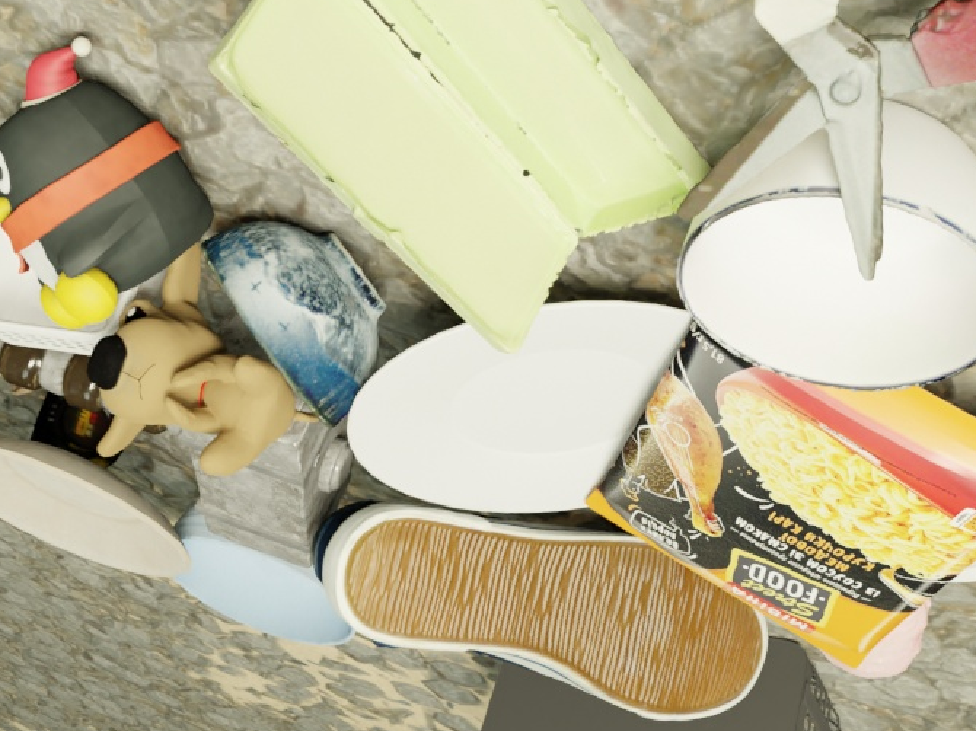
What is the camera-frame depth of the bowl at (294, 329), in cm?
67.3
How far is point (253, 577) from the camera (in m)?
0.92
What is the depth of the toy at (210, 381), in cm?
68.3
